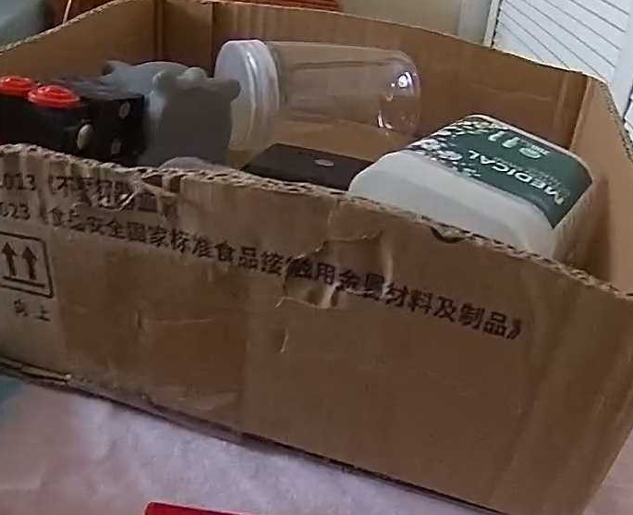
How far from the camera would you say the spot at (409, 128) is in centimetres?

Approximately 36.5 cm.

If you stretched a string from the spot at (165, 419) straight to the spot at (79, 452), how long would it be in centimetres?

Approximately 2.7 cm.

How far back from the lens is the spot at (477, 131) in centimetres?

Approximately 24.8 cm.

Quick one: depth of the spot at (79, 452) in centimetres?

Approximately 17.6 cm.

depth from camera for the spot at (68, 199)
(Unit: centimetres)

Approximately 16.1 cm.

